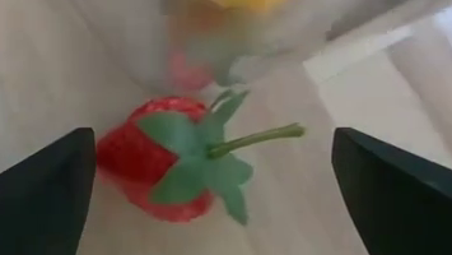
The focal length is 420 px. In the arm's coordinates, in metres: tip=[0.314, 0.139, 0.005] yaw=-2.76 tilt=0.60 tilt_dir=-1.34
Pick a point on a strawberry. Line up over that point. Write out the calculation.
Strawberry: pixel (161, 161)
Going straight down, the gripper lands at: (227, 147)
Offset right in the image ~ -0.018 m
Offset up in the image ~ -0.004 m
Image right, in the arm's axes = (cos(yaw), sin(yaw)) = (cos(-2.76), sin(-2.76)) = (-0.928, -0.372)
Image up, in the arm's axes = (-sin(yaw), cos(yaw)) = (0.372, -0.928)
Move = offset right * image right + offset up * image up = -0.018 * (-0.928, -0.372) + (-0.004) * (0.372, -0.928) = (0.015, 0.010) m
Target = tip + move = (0.314, 0.139) + (0.015, 0.010) = (0.329, 0.149) m
Length of the move = sqrt(0.015**2 + 0.010**2) = 0.018 m
Already lined up (within 0.02 m)? 0.018 < 0.02, so yes
